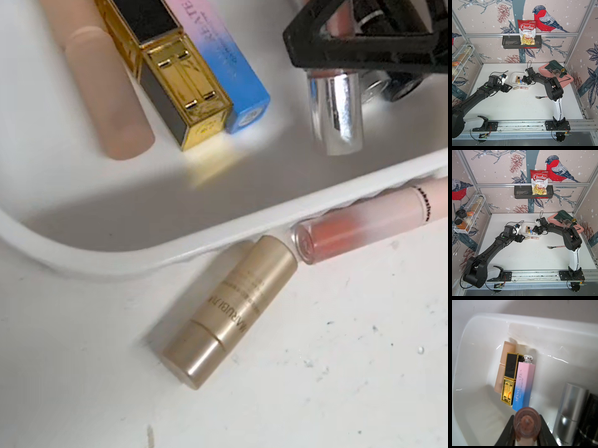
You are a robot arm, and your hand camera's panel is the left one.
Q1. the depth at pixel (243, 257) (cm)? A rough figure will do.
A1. 24

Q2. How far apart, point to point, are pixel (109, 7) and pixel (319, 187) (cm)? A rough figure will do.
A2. 12

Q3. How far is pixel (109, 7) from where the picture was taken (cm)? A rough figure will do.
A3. 24

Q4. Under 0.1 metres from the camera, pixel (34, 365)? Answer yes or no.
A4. No.

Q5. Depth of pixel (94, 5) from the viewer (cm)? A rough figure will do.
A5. 25

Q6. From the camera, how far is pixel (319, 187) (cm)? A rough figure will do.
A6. 27

